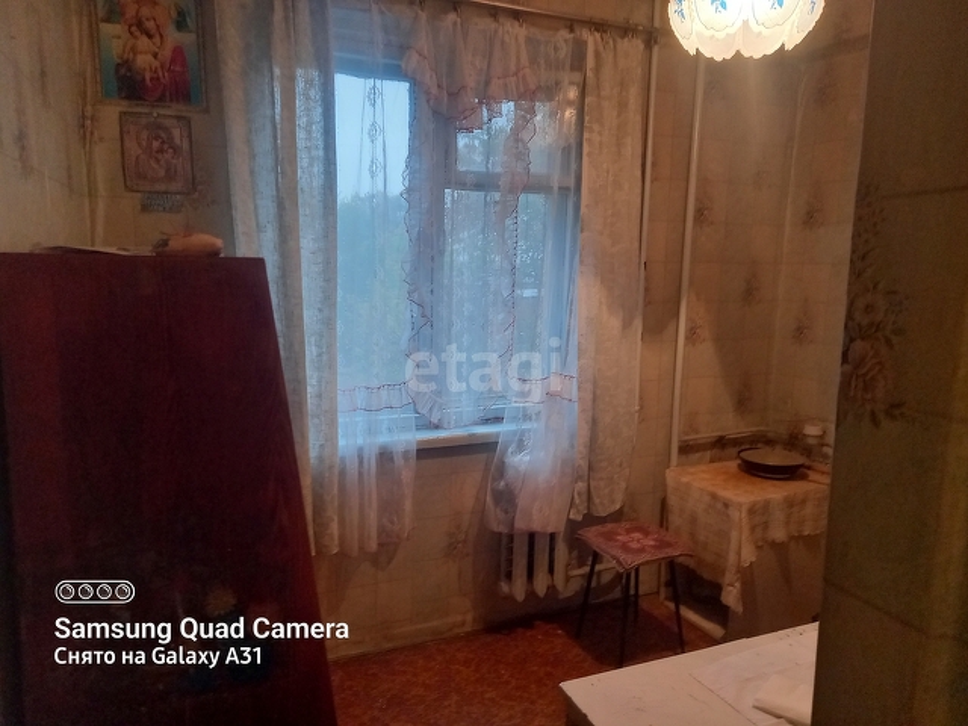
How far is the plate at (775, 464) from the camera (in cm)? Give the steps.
Endpoints: (737, 458), (804, 465)
True size ≈ 30.1 cm
Apparent size = √((804 − 737)² + (465 − 458)²) = 67 px
Focal length ≈ 700 px
Depth = focal length × true size ÷ apparent size = 700 × 30.1 ÷ 67 = 314.5 cm
